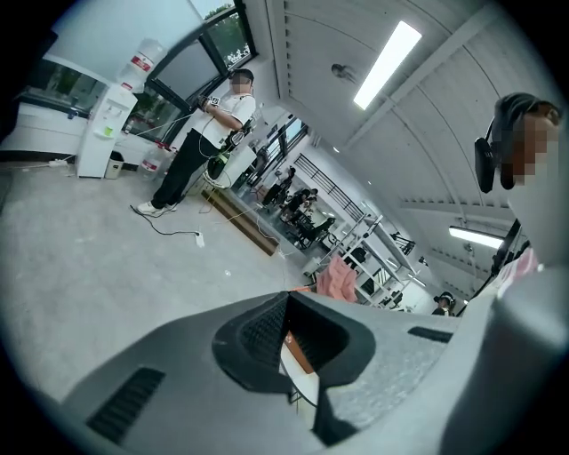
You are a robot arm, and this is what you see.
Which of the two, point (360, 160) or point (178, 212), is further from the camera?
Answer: Point (360, 160).
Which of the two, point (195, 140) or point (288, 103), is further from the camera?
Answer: Point (288, 103).
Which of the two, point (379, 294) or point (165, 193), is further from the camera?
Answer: Point (379, 294).
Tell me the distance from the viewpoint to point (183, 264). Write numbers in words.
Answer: Ninety-nine centimetres.
